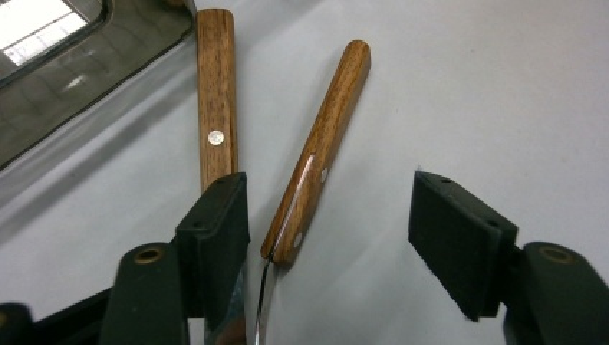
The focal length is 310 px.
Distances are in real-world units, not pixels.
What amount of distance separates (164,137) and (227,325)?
0.259 feet

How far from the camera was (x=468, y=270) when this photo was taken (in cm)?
7.0

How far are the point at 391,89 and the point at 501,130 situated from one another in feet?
0.177

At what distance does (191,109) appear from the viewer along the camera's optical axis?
0.447 ft

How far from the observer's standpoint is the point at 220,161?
0.119 metres

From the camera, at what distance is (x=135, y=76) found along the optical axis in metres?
0.138

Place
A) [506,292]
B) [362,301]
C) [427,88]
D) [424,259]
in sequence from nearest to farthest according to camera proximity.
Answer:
[506,292]
[424,259]
[362,301]
[427,88]

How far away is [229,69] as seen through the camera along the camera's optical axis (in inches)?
5.10

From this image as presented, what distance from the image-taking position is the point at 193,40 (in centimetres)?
14.7

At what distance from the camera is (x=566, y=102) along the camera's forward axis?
15.0 centimetres

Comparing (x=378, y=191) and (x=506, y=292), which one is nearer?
(x=506, y=292)

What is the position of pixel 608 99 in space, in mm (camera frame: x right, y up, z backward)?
(148, 36, -151)

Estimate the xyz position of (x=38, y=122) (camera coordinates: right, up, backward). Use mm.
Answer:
(-101, 19, -117)

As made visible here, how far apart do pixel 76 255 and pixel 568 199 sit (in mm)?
200

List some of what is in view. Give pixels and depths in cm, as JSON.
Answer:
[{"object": "slanted handle", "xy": [321, 151], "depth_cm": 11.9}, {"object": "straight handle", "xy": [217, 94], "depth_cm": 12.6}]

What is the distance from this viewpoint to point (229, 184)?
0.285 ft

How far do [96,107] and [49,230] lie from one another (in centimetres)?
5.3

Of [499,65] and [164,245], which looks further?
[499,65]
